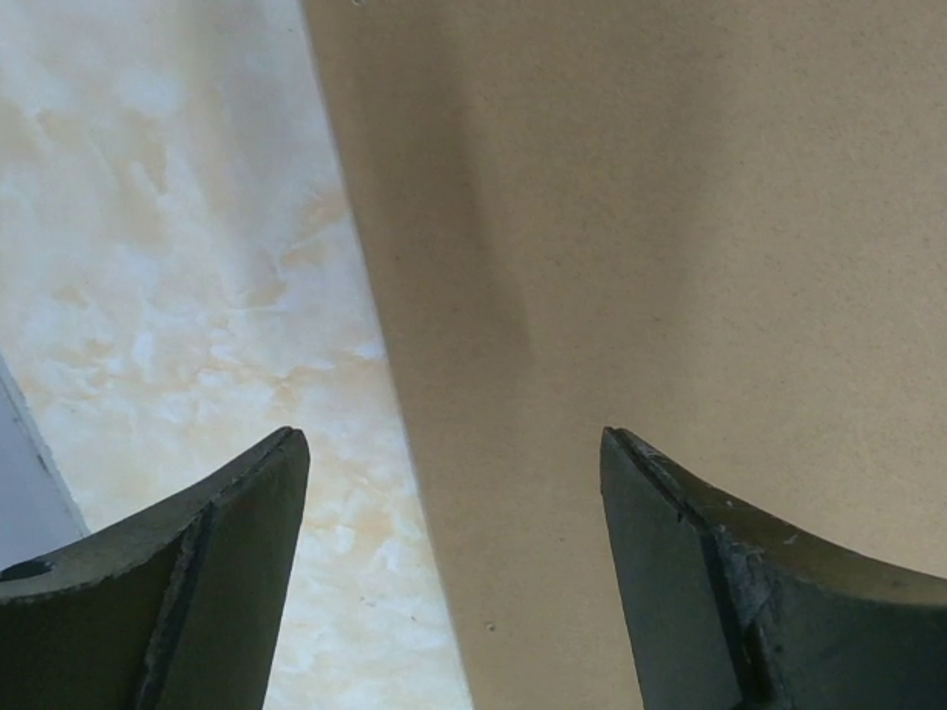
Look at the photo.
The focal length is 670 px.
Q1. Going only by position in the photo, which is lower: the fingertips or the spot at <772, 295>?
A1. The fingertips.

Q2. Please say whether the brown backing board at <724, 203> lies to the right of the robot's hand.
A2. Yes.

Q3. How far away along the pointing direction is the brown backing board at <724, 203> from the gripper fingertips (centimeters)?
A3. About 5.2 centimeters.

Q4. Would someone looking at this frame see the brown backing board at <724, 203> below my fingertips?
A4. No.

